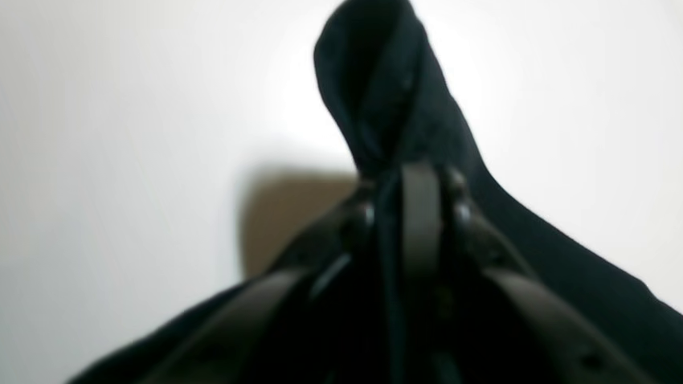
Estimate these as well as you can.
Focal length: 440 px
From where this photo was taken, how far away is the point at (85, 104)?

The depth is 20.3 cm.

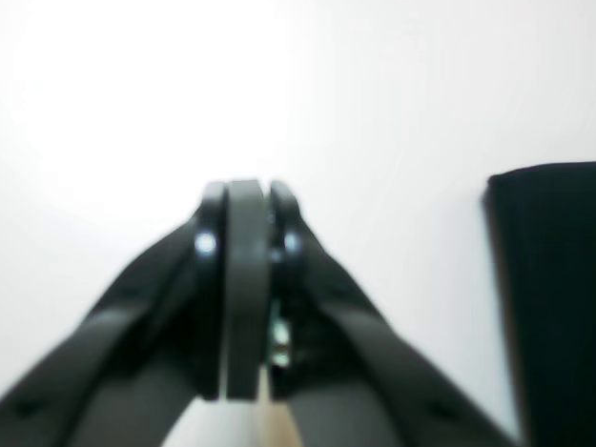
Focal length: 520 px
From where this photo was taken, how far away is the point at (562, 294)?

The depth is 20.4 cm.

